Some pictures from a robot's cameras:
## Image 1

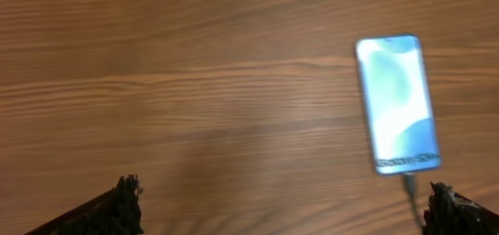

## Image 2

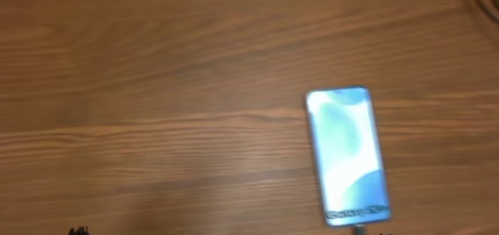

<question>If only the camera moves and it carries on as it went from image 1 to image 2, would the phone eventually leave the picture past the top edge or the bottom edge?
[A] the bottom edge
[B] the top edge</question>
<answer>[A]</answer>
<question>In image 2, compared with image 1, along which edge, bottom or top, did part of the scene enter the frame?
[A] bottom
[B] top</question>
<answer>[B]</answer>
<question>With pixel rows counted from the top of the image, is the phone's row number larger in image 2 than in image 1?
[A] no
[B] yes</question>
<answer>[B]</answer>
